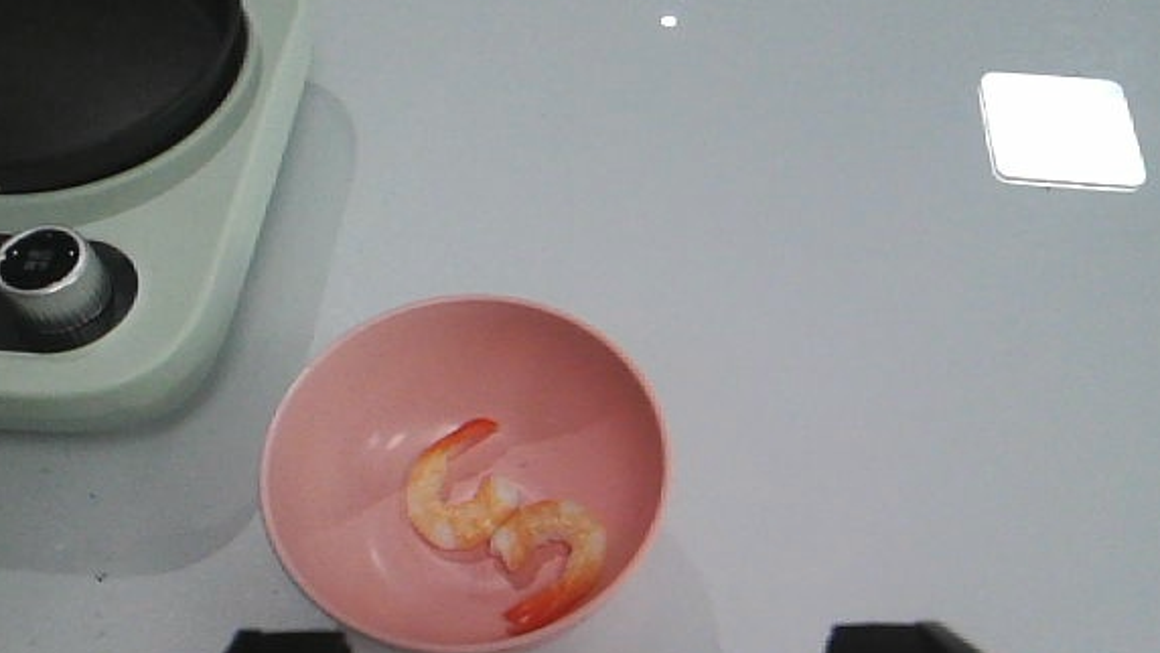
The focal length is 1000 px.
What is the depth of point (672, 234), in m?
0.461
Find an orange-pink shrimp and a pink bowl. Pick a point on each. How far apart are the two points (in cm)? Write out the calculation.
Orange-pink shrimp: pixel (445, 524), depth ~ 37.0 cm
Pink bowl: pixel (437, 364), depth ~ 37.4 cm
Offset across the image ~ 6.0 cm
Depth offset = 37.4 - 37.0 = 0.4 cm
Total distance = sqrt(offset across the image**2 + depth offset**2) = sqrt(6.0**2 + 0.4**2) = 6.0 cm
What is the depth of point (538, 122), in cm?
49.6
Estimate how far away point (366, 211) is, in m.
0.464
